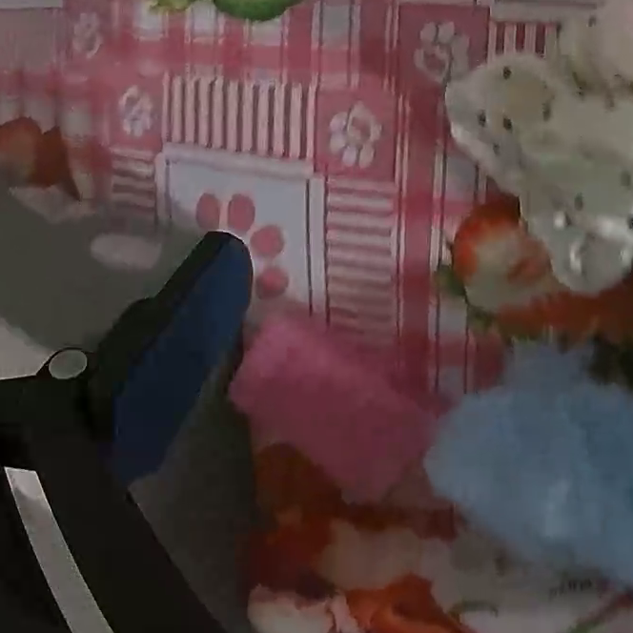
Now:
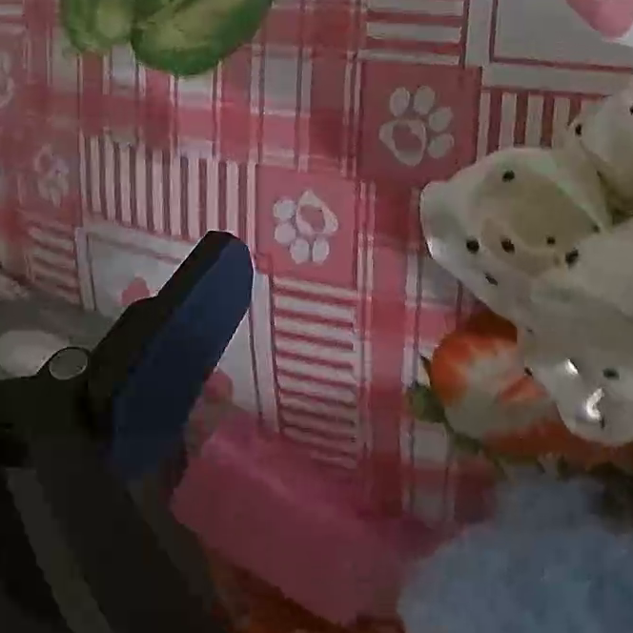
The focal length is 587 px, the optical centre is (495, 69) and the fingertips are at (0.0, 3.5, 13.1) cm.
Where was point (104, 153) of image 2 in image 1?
[185, 89]
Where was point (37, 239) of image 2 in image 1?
[118, 169]
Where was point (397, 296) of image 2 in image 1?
[426, 188]
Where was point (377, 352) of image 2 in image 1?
[410, 238]
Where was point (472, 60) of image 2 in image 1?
[482, 1]
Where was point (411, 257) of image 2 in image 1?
[438, 156]
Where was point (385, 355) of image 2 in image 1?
[416, 240]
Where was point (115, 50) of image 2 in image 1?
[197, 5]
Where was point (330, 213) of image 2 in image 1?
[374, 123]
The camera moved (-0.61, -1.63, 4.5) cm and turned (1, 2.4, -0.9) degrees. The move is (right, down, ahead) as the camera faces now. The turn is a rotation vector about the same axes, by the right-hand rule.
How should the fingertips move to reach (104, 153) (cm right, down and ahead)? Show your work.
Match in image 1: (185, 89)
Lens distortion: too large to triangulate
Depth by eye ≈ 14.6 cm
Right of the camera ≈ -11.7 cm
Down from the camera ≈ 2.5 cm
Offset = (right, down, depth) - fingertips = (-11.7, 2.5, 14.6) - (0.0, 3.5, 13.1) = (-11.7, -1.0, 1.5) cm
Would the fingertips close on that exact spot? no
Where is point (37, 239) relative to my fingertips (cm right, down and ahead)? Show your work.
Match in image 1: (118, 169)
Lens distortion: too large to triangulate
Depth by eye ≈ 14.9 cm
Right of the camera ≈ -15.6 cm
Down from the camera ≈ 5.8 cm
Offset = (right, down, depth) - fingertips = (-15.6, 5.8, 14.9) - (0.0, 3.5, 13.1) = (-15.6, 2.3, 1.8) cm
Would the fingertips close on that exact spot? no
